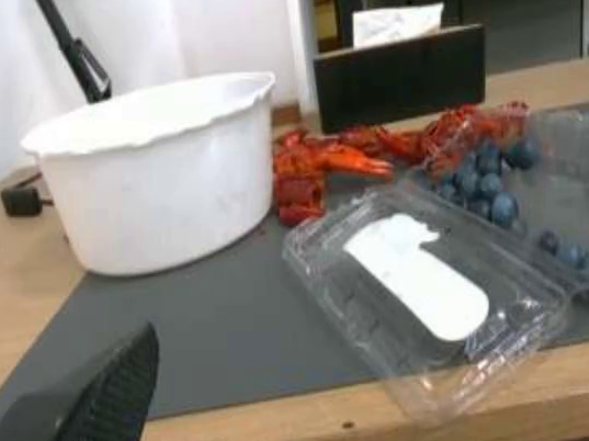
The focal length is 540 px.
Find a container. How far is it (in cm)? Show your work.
Pixel: (158, 178)
Edge pixels: (57, 208), (270, 143)
Span in the image = √((270 − 57)² + (208 − 143)²) = 223 px
Actual span ≈ 18.2 cm
Distance from the camera = focal length × actual span ÷ span in the image = 540 × 18.2 ÷ 223 = 44.1 cm
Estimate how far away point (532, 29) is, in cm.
269.4
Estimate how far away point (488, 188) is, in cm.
39.9
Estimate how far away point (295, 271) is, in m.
0.381
